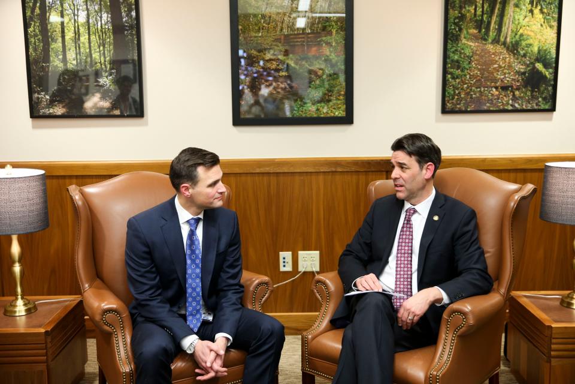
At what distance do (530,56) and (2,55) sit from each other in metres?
3.28

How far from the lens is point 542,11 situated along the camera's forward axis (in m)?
3.44

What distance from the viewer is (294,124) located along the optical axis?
3.52 metres

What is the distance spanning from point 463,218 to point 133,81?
2125 millimetres

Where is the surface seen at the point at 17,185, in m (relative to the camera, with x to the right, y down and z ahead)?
(-1.28, -0.03, 2.65)

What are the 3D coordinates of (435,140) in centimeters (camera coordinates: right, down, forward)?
(94, -33, 357)

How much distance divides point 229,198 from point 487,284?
135cm

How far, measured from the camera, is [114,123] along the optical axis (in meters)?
3.53

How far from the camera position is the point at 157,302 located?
8.00 feet

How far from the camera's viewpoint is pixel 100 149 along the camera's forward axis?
11.6ft

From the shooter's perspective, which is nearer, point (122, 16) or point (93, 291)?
point (93, 291)

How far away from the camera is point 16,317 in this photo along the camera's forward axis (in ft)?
9.01

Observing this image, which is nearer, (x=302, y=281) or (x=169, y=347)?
(x=169, y=347)

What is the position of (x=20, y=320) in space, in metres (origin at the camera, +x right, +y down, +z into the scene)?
(-1.29, 0.62, 2.71)

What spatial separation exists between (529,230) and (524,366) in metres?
1.01

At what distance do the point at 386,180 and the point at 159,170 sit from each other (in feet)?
4.61

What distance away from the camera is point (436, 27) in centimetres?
346

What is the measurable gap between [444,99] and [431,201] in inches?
41.6

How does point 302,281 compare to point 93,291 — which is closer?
point 93,291

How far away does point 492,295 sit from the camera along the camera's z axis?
2.47 m

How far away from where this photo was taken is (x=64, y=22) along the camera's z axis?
3.40 m
